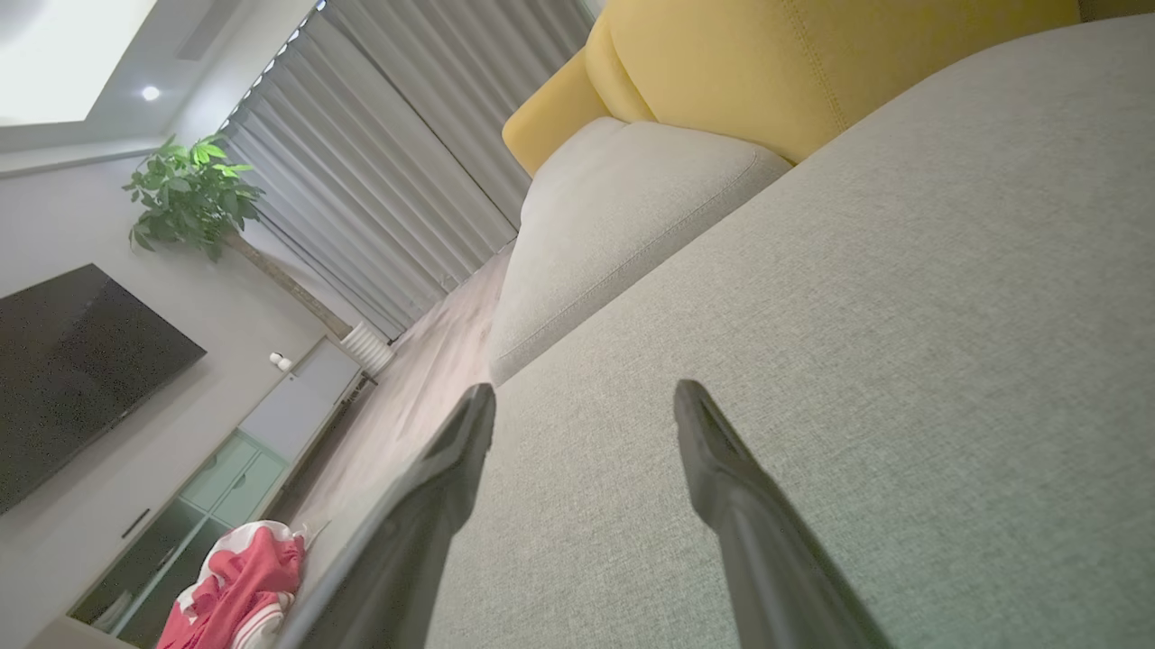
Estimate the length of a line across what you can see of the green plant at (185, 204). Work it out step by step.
Real span ≈ 76.8 cm
Opposite edges: (141, 245), (229, 165)
Span in pixels = sqrt((229 - 141)^2 + (245 - 165)^2) = 119 px
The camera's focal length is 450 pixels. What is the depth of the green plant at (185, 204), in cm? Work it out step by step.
Depth = focal length * real span / span in pixels = 450 * 76.8 / 119 = 290.4 cm
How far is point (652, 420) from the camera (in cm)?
26.9
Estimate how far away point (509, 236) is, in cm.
389.4
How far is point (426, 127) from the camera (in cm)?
344.9
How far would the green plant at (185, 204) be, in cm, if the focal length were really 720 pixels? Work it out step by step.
Depth = focal length * real span / span in pixels = 720 * 76.8 / 119 = 464.7 cm
